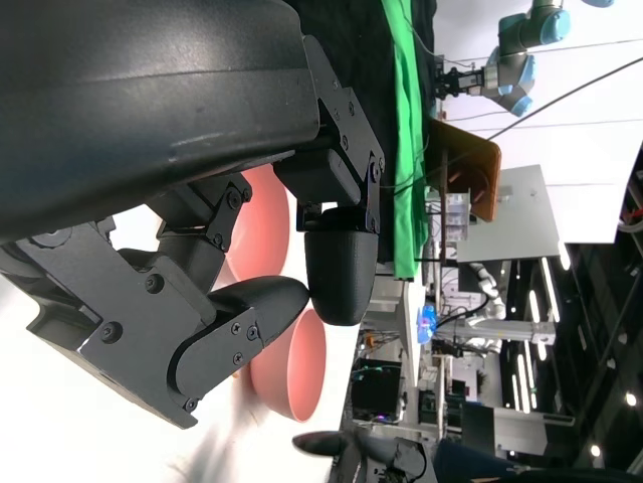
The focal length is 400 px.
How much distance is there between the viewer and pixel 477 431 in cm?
437.6

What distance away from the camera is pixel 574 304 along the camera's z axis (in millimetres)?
4894

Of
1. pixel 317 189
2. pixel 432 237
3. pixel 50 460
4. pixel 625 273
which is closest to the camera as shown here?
pixel 317 189

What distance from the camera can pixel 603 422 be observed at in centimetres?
437.4

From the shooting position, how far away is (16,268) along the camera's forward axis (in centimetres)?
7.0

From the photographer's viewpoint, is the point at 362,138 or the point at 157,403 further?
the point at 362,138

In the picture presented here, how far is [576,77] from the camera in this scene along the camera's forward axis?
1.946 meters

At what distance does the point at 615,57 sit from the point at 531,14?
3.408 ft

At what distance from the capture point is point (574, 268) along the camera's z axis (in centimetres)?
486.5

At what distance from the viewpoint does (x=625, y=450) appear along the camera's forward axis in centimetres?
395.6

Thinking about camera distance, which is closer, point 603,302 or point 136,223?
point 136,223

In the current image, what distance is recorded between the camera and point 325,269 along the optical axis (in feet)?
0.458

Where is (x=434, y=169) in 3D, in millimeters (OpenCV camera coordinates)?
(337, -226, 1250)

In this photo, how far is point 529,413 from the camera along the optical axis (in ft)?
16.622

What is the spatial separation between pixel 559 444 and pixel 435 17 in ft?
17.027

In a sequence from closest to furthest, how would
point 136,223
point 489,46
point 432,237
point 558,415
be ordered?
point 136,223
point 432,237
point 489,46
point 558,415

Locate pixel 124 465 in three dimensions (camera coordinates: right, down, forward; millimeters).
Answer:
(-134, 148, 261)

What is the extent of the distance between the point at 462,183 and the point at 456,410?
4119 millimetres

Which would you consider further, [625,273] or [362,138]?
[625,273]

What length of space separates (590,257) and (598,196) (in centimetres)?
290.3

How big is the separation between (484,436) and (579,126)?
11.812 feet

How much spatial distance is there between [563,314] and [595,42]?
4.006m

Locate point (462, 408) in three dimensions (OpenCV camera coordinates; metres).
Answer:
(1.560, 1.916, 4.559)
